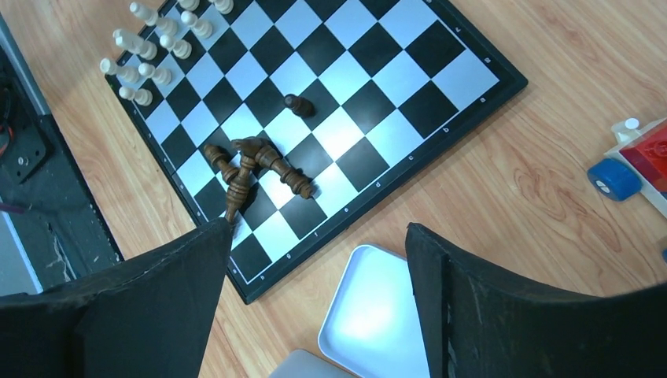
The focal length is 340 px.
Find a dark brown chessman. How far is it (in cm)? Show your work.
Location: (253, 146)
Edges: (243, 138), (314, 192)
Apparent size = √((314 − 243)² + (192 − 138)²) = 89 px
Actual size ≈ 7.2 cm
Depth = focal length × actual size / apparent size = 340 × 7.2 / 89 = 27.5 cm
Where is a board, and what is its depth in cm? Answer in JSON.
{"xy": [403, 78], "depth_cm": 25.4}
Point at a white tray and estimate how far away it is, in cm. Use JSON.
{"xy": [369, 339], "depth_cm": 27.4}
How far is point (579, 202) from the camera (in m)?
0.231
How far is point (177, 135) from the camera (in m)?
0.321
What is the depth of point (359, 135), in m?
0.264
